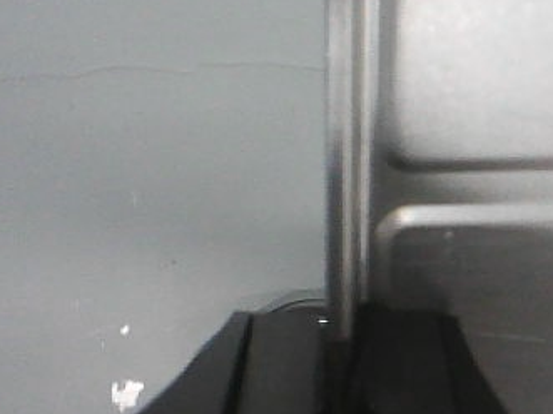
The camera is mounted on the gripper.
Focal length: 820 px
Is the point at (390, 257) in excess of 20 cm from the lens? No
In terms of distance to the camera, which is greater: the point at (532, 381) or the point at (542, 25)? The point at (532, 381)
closest to cam between the point at (264, 378) and the point at (542, 374)? The point at (264, 378)
How far is the point at (236, 326) from where the picture was taken? Roughly is fine. 11 cm
If I drew a straight line from the point at (532, 381) to the point at (264, 378), how long would it be? Roughly is fine. 6 cm
I'd like to know the distance between the point at (542, 25) and the point at (542, 374). Roughly is fine. 6 cm
I'd like the distance from the camera to the point at (523, 264). Roughly is fine. 12 cm
